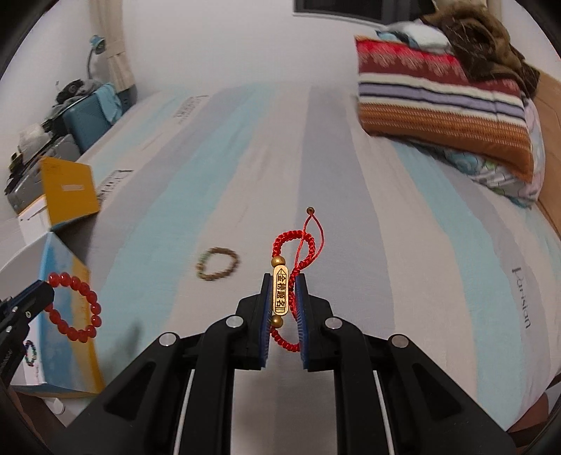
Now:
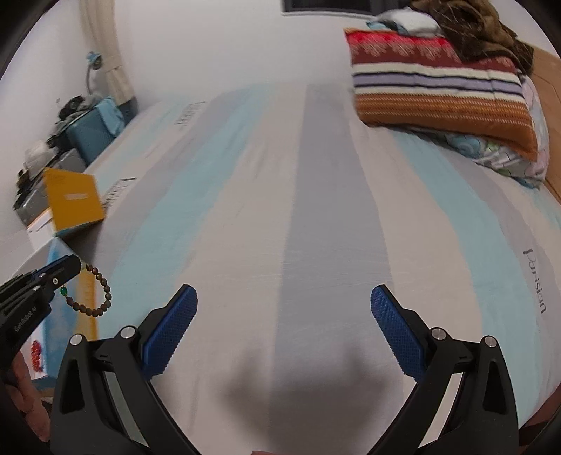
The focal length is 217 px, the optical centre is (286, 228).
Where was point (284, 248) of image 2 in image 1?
[289, 255]
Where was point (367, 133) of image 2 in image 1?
[369, 142]
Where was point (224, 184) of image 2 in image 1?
[226, 185]
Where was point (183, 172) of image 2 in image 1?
[183, 168]
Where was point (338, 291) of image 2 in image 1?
[342, 300]
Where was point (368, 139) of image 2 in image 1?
[370, 149]
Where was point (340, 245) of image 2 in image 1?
[343, 256]
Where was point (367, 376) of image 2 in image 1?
hidden
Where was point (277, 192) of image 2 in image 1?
[281, 197]
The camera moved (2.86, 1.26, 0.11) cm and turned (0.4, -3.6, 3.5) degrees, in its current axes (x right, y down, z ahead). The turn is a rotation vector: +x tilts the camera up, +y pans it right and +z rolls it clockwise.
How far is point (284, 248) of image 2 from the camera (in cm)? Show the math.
In image 1: (289, 255)
Lens distortion: small
Without the rotation = (289, 255) rotated by (-0.4, 3.6, -3.5) degrees = (304, 256)
Shift in x = 304 - 284 = 20 px
Pixels from centre = 304 - 286 = 18 px
Depth = (focal length * move right - pixels from centre * move ahead) / shift = (217 * 2.86 - 18 * 0.11) / 20 = (620.62 - 1.98) / 20 = 618.64 / 20 = 30.9 cm
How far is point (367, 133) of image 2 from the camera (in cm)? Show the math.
In image 1: (369, 142)
Lens distortion: too large to triangulate
Depth by eye: about 57.5 cm
